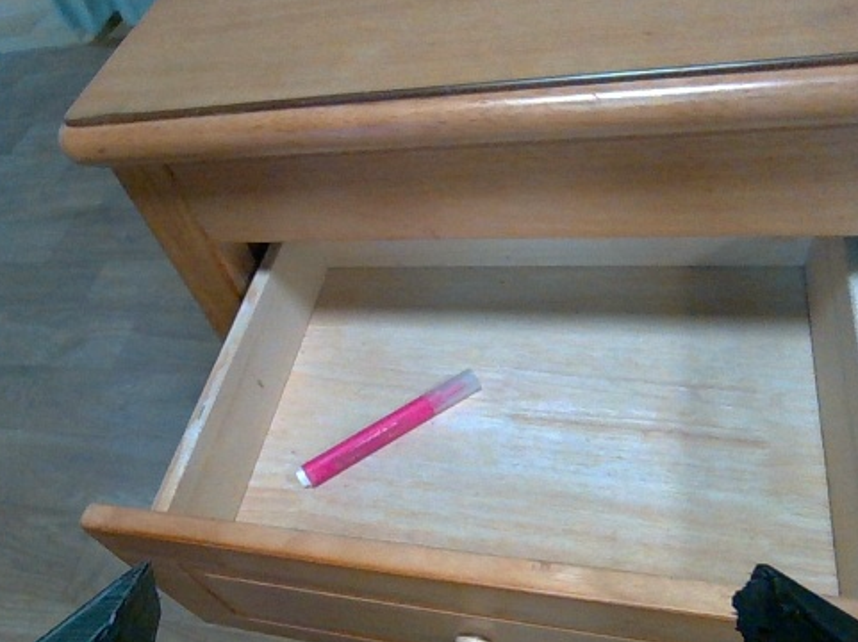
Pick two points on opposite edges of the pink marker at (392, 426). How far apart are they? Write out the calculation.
True size ≈ 12.7 cm
Endpoints: (301, 481), (475, 377)
Apparent size = sqrt((475 - 301)^2 + (481 - 377)^2) = 203 px
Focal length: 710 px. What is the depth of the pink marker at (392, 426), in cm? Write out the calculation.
Distance from the camera = focal length * true size / apparent size = 710 * 12.7 / 203 = 44.4 cm
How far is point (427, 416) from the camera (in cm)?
44.8
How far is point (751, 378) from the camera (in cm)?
41.1
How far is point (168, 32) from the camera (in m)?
0.42
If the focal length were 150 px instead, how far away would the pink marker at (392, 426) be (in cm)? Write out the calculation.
Distance from the camera = focal length * true size / apparent size = 150 * 12.7 / 203 = 9.4 cm
